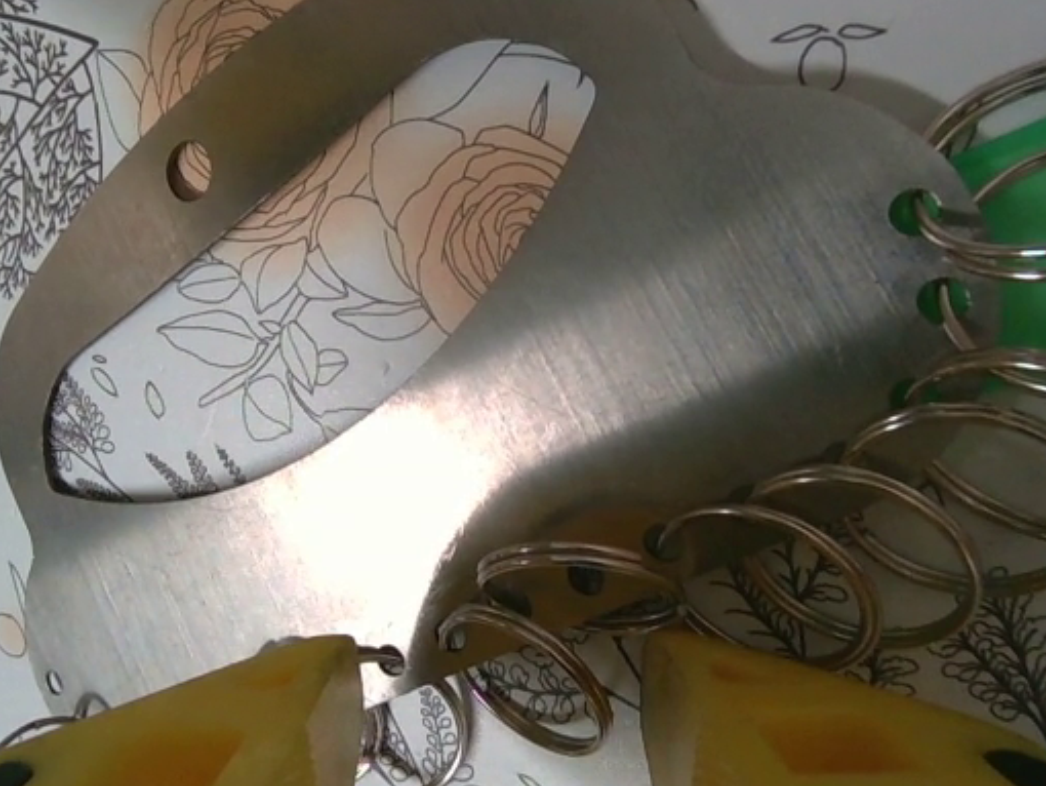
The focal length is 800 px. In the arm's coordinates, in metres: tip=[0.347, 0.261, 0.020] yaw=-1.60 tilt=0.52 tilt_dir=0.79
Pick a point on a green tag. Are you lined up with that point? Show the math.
Green tag: at (1040, 181)
Going straight down, the gripper lands at: (511, 658)
Gap right in the image ≈ 0.051 m
Gap up in the image ≈ 0.054 m
Image right, in the arm's axes = (cos(yaw), sin(yaw)) = (cos(-1.60), sin(-1.60)) = (-0.029, -1.000)
Image up, in the arm's axes = (-sin(yaw), cos(yaw)) = (1.000, -0.029)
Move = gap right × image right + gap up × image up = 0.051 × (-0.029, -1.000) + 0.054 × (1.000, -0.029) = (0.053, -0.053) m
Goal = tip + move = (0.347, 0.261) + (0.053, -0.053) = (0.400, 0.208) m
Distance to move = √(0.053² + (-0.053)²) = 0.075 m
Lined up (within 0.02 m)? 0.075 ≥ 0.02, so no
